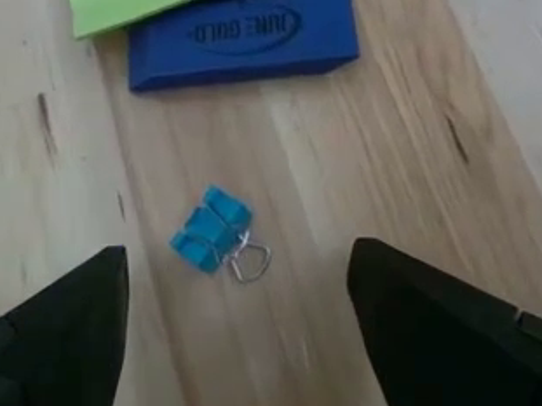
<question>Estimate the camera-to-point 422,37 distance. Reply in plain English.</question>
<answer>It's roughly 110 millimetres from the lens.</answer>
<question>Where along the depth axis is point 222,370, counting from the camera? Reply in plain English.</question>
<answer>101 millimetres from the camera.</answer>
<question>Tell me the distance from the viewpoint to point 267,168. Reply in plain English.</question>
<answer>107 millimetres from the camera.</answer>
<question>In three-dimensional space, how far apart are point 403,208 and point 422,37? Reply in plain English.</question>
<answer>Close to 33 millimetres.</answer>
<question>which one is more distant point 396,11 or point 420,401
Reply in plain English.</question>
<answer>Point 396,11 sits farther back.</answer>
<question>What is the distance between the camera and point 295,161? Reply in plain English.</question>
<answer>107 millimetres or so.</answer>
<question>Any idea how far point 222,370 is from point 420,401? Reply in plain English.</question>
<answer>Straight line: 34 millimetres.</answer>
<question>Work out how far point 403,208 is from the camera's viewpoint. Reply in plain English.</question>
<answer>I'd estimate 105 millimetres.</answer>
